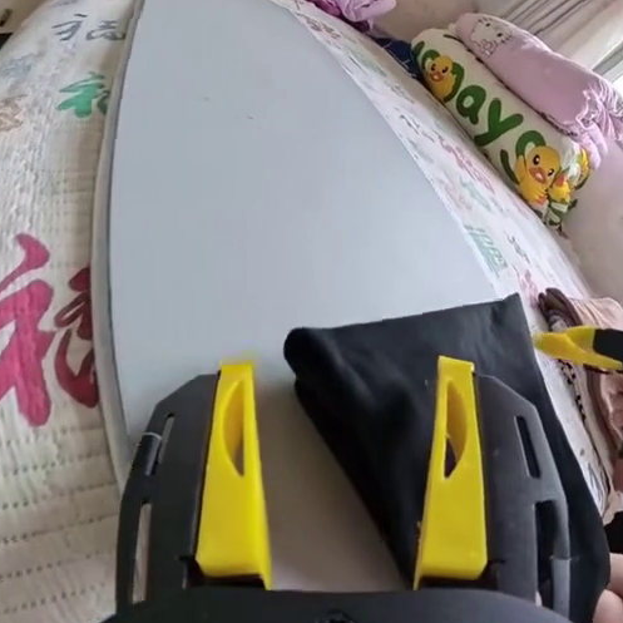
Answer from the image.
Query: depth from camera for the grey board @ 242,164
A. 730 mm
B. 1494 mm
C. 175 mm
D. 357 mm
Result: D
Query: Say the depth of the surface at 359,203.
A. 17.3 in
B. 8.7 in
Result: A
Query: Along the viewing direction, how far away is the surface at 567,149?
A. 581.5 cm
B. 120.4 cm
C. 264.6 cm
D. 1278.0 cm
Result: B
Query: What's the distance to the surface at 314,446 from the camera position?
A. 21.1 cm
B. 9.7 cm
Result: A
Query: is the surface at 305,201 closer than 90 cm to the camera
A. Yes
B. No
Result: A
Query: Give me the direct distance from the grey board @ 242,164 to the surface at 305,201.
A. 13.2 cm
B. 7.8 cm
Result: B
